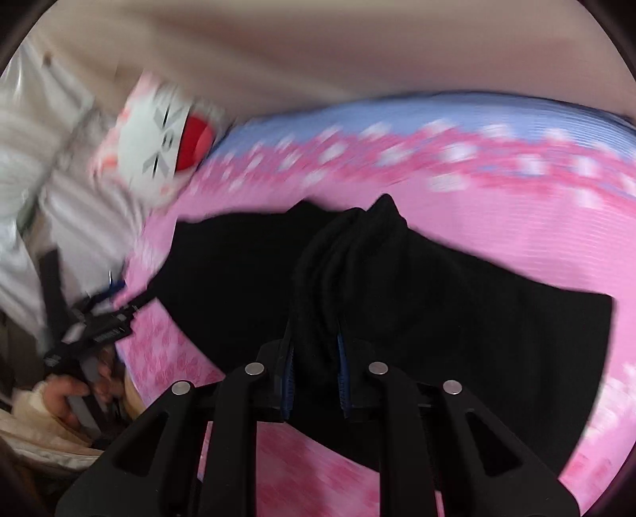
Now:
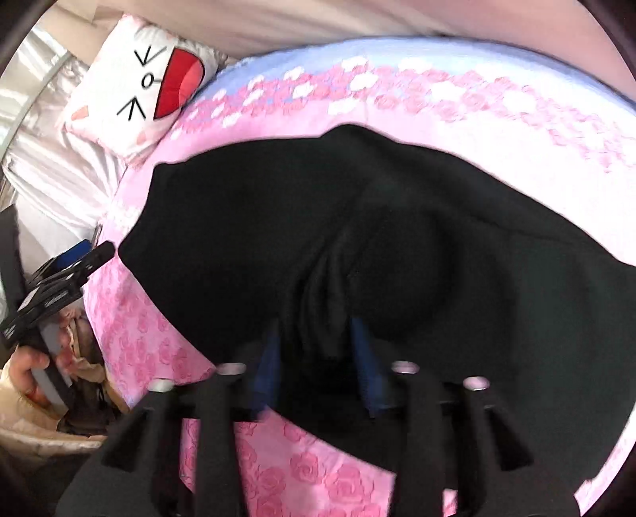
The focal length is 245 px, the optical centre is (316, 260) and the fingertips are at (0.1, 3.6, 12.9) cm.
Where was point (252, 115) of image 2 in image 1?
[253, 181]
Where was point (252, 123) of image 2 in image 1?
[252, 188]
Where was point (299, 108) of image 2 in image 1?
[285, 178]
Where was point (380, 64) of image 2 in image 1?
[350, 131]
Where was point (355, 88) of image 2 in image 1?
[327, 158]
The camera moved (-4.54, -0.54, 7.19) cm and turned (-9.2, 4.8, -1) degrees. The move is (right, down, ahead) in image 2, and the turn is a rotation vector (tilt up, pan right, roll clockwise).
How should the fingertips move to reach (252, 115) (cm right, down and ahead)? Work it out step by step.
Match in image 1: (253, 181)
Lens distortion: too large to triangulate
Estimated depth ≈ 23.3 cm
Right of the camera ≈ -7.2 cm
Down from the camera ≈ -16.1 cm
Offset = (right, down, depth) - fingertips = (-7.2, -16.1, 23.3) - (0.1, 3.6, 12.9) = (-7.3, -19.7, 10.4) cm
Is that point where the fingertips would close? no
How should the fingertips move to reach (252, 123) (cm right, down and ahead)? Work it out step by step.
Match in image 1: (252, 188)
Lens distortion: too large to triangulate
Estimated depth ≈ 22.7 cm
Right of the camera ≈ -6.9 cm
Down from the camera ≈ -14.7 cm
Offset = (right, down, depth) - fingertips = (-6.9, -14.7, 22.7) - (0.1, 3.6, 12.9) = (-7.0, -18.3, 9.8) cm
Is that point where the fingertips would close? no
